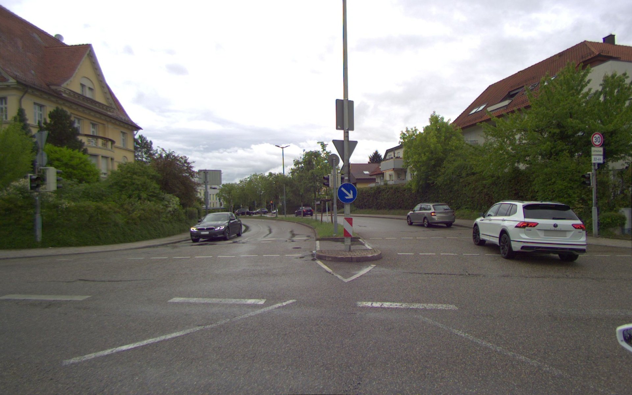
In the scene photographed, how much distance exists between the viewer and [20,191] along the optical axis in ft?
40.4

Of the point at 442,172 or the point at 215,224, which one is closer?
the point at 215,224

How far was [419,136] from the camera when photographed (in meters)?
29.7

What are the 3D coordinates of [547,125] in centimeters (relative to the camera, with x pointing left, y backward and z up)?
(-1328, -1877, 413)

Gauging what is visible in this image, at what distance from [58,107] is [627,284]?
1176 inches

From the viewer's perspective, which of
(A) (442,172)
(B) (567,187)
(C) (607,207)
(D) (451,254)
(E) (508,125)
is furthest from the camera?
(A) (442,172)

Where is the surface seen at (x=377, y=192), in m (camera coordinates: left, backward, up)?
(-7.30, -40.22, 0.92)

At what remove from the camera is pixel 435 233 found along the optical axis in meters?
14.9

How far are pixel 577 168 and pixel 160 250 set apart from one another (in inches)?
733

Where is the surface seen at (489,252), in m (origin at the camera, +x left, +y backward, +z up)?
(-5.15, -9.75, -1.53)

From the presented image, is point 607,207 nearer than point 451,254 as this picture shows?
No

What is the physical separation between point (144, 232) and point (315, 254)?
12066 mm

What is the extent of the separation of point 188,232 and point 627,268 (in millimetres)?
19071

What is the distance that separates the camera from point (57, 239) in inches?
509

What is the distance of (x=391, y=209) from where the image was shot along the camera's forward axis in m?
36.2

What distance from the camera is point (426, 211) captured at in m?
19.6

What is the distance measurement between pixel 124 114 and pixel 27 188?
26.8m

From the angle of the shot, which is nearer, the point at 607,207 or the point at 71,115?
the point at 607,207

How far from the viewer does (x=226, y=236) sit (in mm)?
15333

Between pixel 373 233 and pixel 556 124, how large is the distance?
1315 centimetres

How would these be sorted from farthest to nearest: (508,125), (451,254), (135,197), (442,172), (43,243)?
(442,172) → (135,197) → (508,125) → (43,243) → (451,254)

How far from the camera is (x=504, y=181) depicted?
65.1ft

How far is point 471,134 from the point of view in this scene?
33.8 metres
